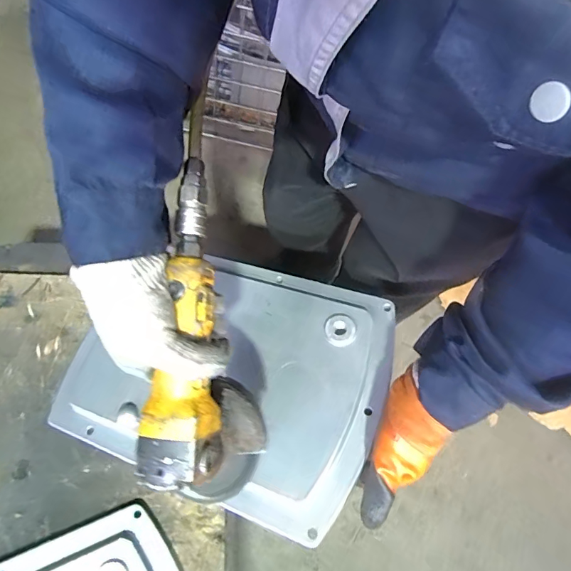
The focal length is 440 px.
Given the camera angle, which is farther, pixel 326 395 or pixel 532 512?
pixel 532 512

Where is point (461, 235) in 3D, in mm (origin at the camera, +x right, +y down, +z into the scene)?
(182, -51, 457)

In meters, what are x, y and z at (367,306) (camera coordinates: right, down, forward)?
(0.098, 0.025, 0.525)

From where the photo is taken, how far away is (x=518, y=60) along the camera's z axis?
15.9 centimetres

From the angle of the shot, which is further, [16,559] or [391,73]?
[16,559]

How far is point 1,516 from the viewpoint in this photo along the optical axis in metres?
0.49

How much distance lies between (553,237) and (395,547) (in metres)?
0.91

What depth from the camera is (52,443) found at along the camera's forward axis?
0.53 m

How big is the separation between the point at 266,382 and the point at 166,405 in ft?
0.59

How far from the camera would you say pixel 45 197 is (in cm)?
118.5

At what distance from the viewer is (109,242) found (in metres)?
0.29

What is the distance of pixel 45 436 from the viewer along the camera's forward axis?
0.53m

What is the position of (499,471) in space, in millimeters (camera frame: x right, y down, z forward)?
(506, 440, 1049)

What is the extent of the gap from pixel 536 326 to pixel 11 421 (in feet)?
1.85

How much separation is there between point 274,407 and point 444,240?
0.25m

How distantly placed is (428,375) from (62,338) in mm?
459

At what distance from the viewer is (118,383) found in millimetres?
510

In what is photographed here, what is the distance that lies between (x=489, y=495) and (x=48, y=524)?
3.059 ft

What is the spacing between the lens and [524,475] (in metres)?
1.06

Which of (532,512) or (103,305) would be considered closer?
(103,305)

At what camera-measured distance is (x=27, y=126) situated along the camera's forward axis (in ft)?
4.19

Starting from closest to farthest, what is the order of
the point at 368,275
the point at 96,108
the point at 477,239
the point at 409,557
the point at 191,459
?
the point at 96,108 → the point at 191,459 → the point at 477,239 → the point at 368,275 → the point at 409,557

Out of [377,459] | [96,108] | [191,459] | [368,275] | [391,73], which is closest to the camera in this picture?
[391,73]
